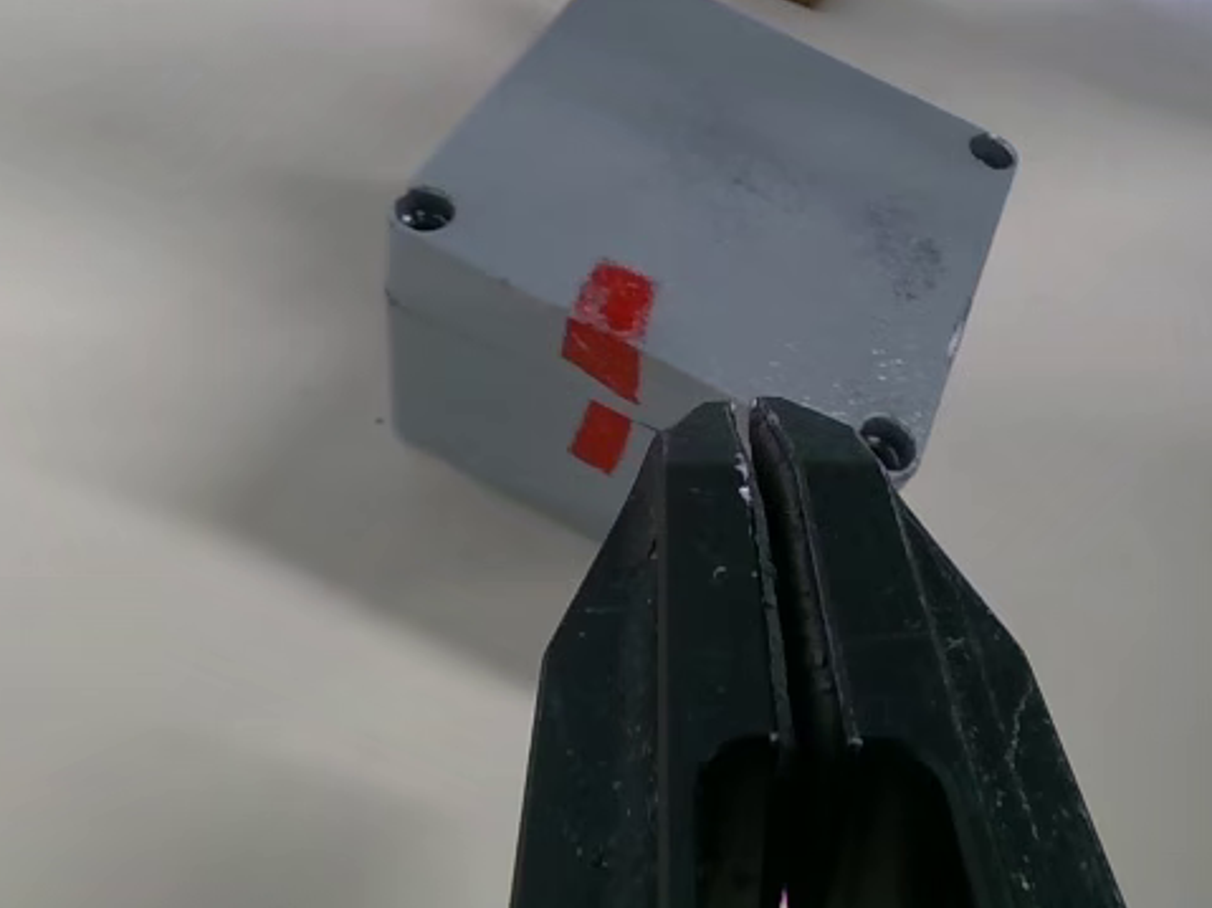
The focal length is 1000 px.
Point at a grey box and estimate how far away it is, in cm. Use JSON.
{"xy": [803, 211], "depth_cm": 15.4}
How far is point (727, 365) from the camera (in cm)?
13.3
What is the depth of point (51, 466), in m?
0.154
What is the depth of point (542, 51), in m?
0.161
